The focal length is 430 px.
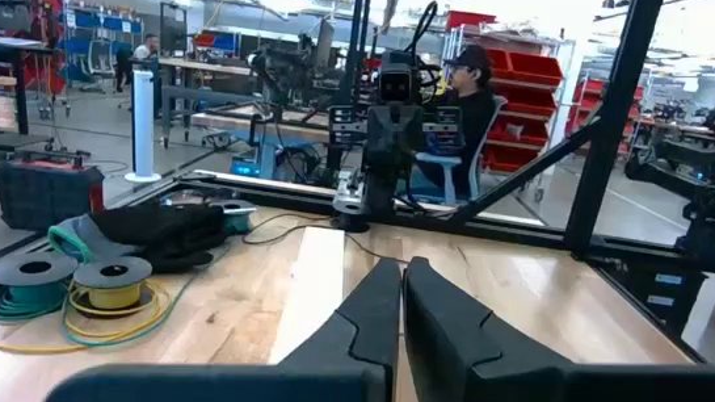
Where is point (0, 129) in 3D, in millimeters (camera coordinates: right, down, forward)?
(-2896, -580, 3458)

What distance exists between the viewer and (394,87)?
1.905ft

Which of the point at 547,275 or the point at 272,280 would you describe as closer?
the point at 272,280

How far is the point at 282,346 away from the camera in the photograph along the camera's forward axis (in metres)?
0.39

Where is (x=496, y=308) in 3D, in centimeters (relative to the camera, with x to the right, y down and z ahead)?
(16.6, 12.8, 50.3)

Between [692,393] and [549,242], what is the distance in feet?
2.49

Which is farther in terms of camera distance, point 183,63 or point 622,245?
point 183,63

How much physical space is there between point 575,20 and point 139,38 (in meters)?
3.92

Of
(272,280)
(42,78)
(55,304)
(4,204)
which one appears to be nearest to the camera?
(55,304)

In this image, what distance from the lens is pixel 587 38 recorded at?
120.90 inches

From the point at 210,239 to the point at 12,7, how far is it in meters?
4.25

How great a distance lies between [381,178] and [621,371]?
70.2 cm

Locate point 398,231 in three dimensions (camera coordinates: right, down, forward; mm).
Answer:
(68, 51, 708)

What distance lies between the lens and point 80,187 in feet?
7.84

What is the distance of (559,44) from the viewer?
114.91 inches

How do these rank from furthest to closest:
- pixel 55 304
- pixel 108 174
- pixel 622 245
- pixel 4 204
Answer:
pixel 108 174, pixel 4 204, pixel 622 245, pixel 55 304

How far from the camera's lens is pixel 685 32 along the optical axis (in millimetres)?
3749

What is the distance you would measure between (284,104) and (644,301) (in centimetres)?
171.1

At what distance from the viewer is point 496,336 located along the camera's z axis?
0.06 m

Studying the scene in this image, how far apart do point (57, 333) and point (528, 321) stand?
0.48 meters

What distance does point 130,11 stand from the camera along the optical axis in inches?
162.39

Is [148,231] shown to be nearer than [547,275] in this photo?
Yes

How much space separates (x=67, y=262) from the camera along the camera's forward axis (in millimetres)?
429
